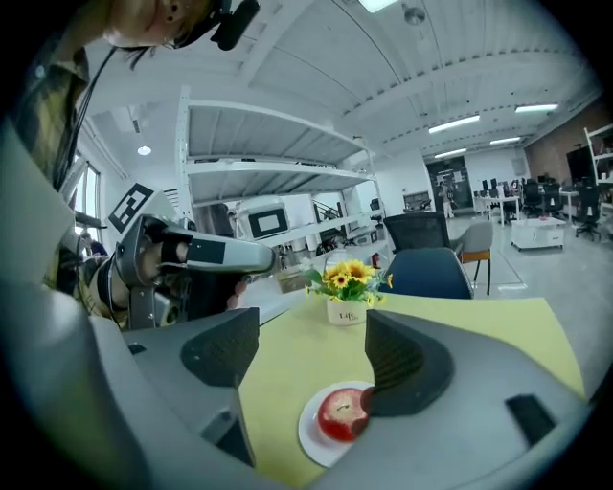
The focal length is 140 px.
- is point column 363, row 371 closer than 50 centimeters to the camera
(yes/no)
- Yes.
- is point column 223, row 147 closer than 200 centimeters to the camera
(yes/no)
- Yes.
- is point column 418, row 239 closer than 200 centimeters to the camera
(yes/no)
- Yes.
